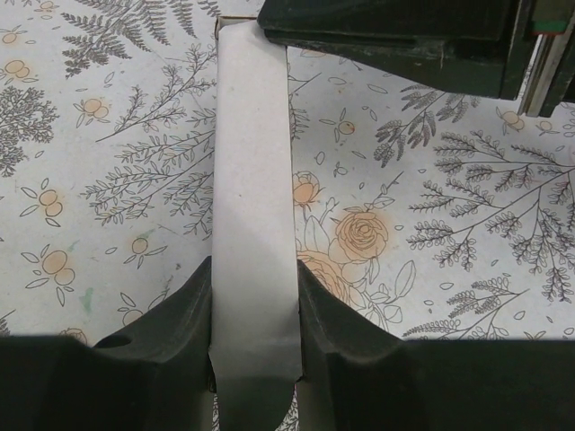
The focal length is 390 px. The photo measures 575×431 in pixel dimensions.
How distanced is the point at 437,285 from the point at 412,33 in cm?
12.7

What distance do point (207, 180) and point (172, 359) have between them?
6.01 inches

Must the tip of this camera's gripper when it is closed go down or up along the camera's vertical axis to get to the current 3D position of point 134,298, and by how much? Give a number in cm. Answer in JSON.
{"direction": "down", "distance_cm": 2.0}

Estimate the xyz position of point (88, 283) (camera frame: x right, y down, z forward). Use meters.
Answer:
(-0.099, 0.034, 0.185)

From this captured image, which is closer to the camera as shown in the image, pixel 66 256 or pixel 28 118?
pixel 66 256

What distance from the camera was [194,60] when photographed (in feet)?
0.781

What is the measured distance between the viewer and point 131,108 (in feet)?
0.731

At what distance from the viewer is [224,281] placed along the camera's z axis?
4.22 inches

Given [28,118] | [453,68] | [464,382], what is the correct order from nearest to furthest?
[464,382]
[453,68]
[28,118]

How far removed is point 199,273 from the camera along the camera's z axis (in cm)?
12.5

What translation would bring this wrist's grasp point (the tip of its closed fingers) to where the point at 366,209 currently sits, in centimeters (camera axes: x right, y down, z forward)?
(5.3, -2.3, 6.1)

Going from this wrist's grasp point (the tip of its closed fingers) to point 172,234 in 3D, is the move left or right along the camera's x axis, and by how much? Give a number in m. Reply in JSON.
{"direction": "left", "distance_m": 0.048}

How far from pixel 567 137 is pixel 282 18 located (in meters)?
0.196

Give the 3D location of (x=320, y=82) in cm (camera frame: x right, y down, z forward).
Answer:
(2.0, -8.1, 23.8)

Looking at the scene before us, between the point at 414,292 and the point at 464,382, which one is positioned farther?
the point at 414,292

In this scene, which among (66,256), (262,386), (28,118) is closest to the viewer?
(262,386)

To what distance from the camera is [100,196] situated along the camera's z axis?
0.662ft

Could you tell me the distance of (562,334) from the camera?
7.59 inches

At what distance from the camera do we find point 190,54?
0.787ft

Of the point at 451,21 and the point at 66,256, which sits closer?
the point at 451,21

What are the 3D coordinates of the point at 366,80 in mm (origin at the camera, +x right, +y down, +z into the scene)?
(48, -83, 241)

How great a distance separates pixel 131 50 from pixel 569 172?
0.270m

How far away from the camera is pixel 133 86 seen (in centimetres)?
22.8

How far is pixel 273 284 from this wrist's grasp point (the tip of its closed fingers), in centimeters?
4.2

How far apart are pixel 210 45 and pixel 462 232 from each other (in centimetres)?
18.6

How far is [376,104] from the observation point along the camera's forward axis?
9.24 inches
